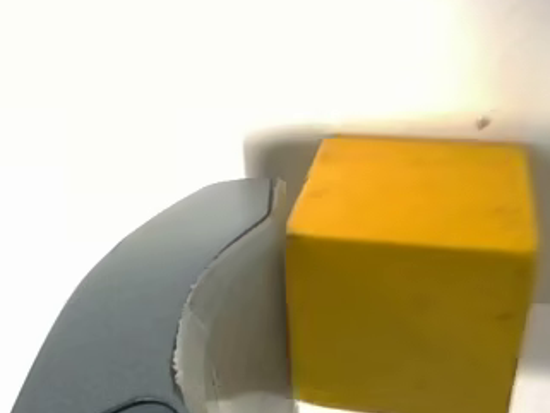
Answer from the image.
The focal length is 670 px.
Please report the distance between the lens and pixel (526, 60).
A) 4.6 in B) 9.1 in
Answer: A) 4.6 in
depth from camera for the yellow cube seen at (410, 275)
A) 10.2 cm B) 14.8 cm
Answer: A) 10.2 cm
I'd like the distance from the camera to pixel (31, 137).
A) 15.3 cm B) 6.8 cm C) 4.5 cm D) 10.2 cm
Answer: A) 15.3 cm
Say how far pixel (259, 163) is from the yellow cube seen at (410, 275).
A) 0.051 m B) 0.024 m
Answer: A) 0.051 m
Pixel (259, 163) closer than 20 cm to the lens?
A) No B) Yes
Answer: B) Yes
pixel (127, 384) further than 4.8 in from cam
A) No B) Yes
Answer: A) No
